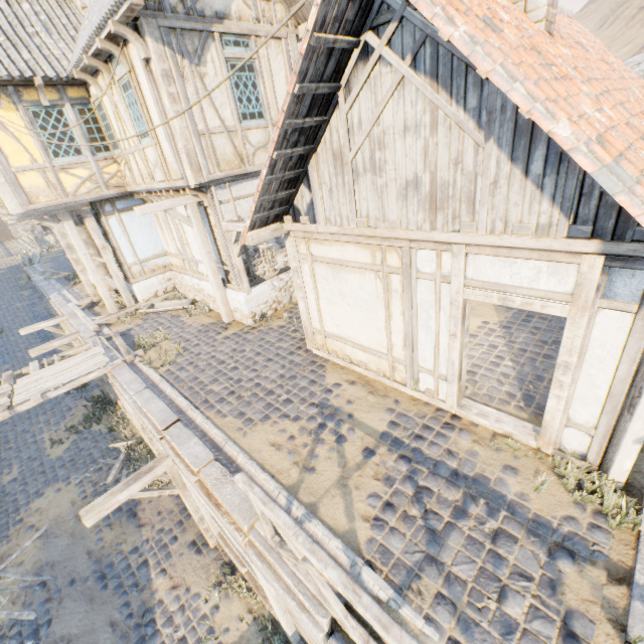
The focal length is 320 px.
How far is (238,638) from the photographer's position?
5934 millimetres

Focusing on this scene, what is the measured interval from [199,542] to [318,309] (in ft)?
20.2

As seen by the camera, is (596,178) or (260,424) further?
(260,424)

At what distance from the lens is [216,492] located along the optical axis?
476 centimetres

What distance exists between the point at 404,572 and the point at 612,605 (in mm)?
1983

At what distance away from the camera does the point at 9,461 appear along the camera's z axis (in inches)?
428

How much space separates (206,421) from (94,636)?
479 cm

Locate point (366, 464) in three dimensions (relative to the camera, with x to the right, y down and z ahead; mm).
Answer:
(688, 2187, 4945)

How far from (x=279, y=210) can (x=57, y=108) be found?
323 inches

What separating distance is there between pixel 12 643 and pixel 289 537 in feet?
26.1

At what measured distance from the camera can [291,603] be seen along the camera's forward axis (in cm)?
357

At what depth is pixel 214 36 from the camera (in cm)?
717

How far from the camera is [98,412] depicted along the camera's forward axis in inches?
478

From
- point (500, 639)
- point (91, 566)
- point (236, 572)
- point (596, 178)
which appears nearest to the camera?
point (596, 178)

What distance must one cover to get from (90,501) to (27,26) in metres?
13.0

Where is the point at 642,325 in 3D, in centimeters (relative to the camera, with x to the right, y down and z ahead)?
(325, 4, 326)

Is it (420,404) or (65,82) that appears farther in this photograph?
(65,82)

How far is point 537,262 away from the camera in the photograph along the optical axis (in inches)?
145

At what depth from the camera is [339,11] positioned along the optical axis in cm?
335

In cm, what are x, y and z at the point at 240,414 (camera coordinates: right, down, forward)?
(-160, 182, 635)

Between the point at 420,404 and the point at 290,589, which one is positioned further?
the point at 420,404

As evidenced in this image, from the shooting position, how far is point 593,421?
4.05m

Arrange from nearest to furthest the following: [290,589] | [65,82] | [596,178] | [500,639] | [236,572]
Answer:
[596,178]
[500,639]
[290,589]
[236,572]
[65,82]
